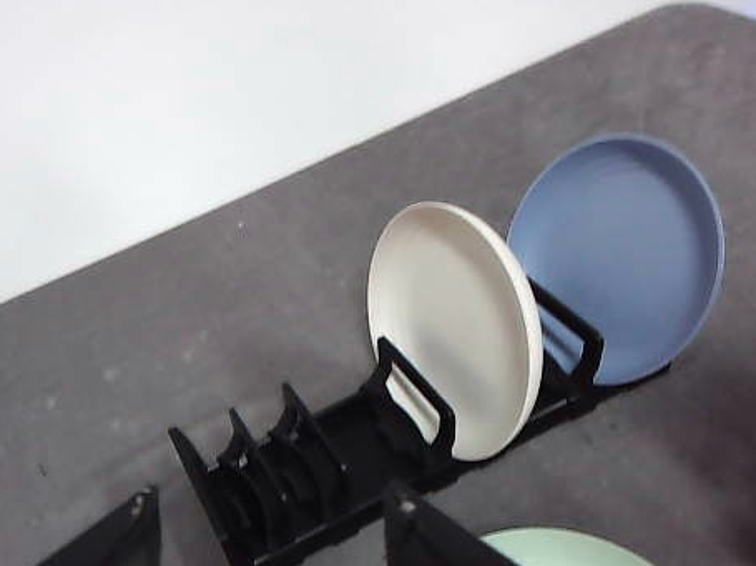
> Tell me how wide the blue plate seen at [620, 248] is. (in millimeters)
149mm
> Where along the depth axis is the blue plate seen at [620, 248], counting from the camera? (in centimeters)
61.3cm
